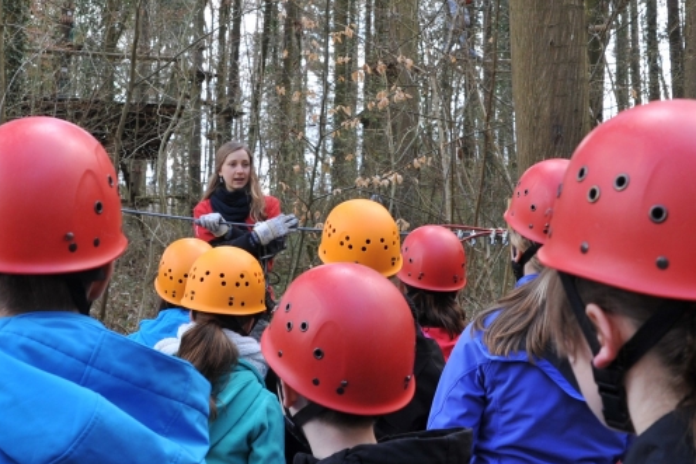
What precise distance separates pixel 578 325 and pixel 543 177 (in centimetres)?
202

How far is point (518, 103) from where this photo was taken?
4936mm

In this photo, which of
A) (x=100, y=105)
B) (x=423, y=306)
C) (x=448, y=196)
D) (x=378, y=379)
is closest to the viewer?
(x=378, y=379)

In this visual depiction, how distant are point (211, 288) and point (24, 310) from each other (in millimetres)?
2351

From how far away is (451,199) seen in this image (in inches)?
370

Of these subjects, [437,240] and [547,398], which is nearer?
[547,398]

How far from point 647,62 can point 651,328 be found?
20.4 meters

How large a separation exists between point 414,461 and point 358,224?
2811mm

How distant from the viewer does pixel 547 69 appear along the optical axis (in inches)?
188

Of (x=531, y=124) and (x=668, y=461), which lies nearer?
(x=668, y=461)

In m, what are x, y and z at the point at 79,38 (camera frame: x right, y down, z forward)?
(-3.91, -2.82, 11.82)

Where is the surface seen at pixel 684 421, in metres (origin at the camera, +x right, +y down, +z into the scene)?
(0.56, 0.32, 1.39)

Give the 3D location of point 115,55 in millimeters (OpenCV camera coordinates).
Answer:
(-3187, -2426, 11153)

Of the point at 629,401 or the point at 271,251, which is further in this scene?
the point at 271,251

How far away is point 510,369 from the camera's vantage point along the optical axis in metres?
2.74

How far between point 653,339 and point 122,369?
1.03 meters

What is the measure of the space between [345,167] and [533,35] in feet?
31.3

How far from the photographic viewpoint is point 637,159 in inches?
63.1

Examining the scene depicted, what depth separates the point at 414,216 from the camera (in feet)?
39.1

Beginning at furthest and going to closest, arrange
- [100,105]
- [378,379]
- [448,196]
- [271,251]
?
[100,105]
[448,196]
[271,251]
[378,379]

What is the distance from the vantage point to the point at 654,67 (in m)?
20.4

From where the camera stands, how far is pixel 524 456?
271cm

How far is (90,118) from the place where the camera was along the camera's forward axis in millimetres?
12046
